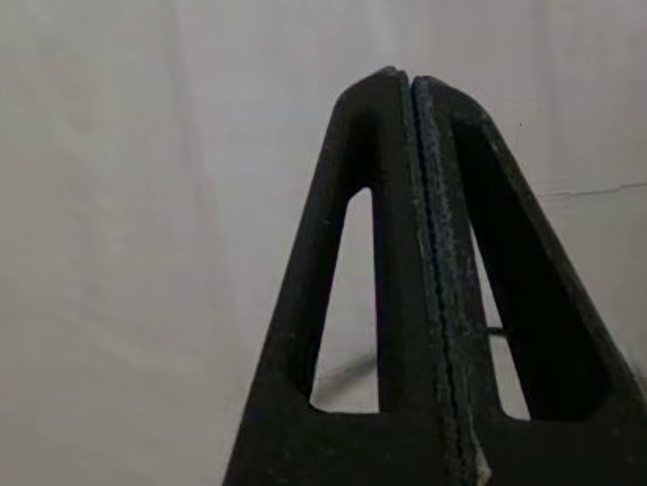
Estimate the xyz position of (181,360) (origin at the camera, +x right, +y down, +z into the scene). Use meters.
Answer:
(-0.094, 0.077, 0.681)

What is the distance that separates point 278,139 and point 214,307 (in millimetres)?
121

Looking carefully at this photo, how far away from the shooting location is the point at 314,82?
1.985ft

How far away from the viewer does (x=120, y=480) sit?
0.719 m

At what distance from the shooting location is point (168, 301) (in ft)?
2.191

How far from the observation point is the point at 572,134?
0.594m

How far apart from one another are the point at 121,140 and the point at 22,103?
2.65 inches

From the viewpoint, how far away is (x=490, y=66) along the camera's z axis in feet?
1.926

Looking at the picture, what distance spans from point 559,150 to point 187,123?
225 mm

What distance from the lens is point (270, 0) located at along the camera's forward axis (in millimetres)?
592

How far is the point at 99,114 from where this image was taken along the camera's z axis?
63.1 cm

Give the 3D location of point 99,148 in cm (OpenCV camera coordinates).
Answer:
(-14.1, -5.9, 63.9)

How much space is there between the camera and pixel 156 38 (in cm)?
60.9

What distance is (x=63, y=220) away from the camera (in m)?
0.659

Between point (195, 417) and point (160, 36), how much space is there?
25.5 centimetres

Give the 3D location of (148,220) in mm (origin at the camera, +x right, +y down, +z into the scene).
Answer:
(-112, -14, 651)
